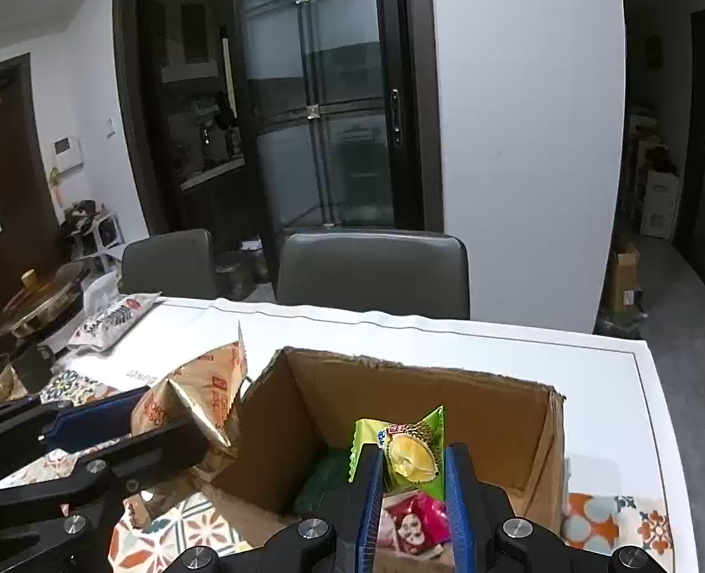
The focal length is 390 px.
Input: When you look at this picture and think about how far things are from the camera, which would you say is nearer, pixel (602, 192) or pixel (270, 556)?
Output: pixel (270, 556)
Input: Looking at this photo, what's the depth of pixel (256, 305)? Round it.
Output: 0.76 m
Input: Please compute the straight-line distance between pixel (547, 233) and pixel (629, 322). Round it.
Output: 0.53 m
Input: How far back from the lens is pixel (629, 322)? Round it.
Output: 1.23 m
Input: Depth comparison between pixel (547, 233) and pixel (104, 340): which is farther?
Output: pixel (547, 233)
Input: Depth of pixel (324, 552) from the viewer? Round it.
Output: 0.07 m
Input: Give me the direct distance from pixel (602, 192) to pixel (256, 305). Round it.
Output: 1.09 m
